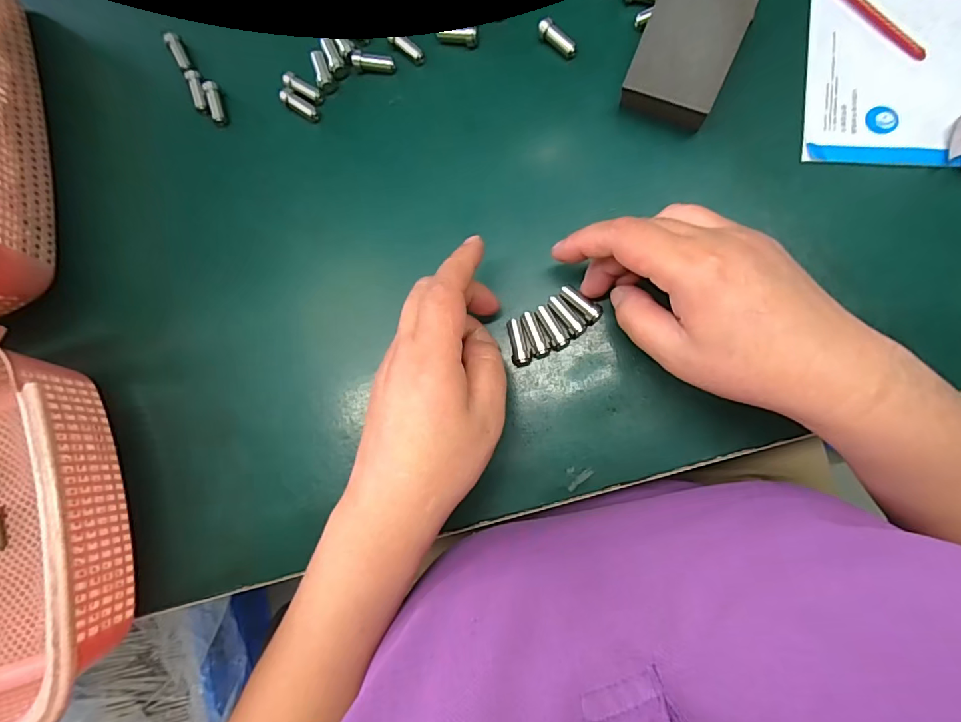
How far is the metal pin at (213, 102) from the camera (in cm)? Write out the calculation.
Endpoints: (208, 80), (221, 125)
True span ≈ 3.1 cm
Apparent span = √((221 − 208)² + (125 − 80)²) = 47 px
Focal length ≈ 480 px
Depth = focal length × true span ÷ apparent span = 480 × 3.1 ÷ 47 = 31.7 cm
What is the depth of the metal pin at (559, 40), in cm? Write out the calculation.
Endpoints: (539, 22), (574, 57)
True span ≈ 3.0 cm
Apparent span = √((574 − 539)² + (57 − 22)²) = 49 px
Depth = focal length × true span ÷ apparent span = 480 × 3.0 ÷ 49 = 29.4 cm
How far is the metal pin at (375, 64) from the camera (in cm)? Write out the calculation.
Endpoints: (350, 60), (396, 68)
True span ≈ 3.0 cm
Apparent span = √((396 − 350)² + (68 − 60)²) = 47 px
Depth = focal length × true span ÷ apparent span = 480 × 3.0 ÷ 47 = 30.6 cm
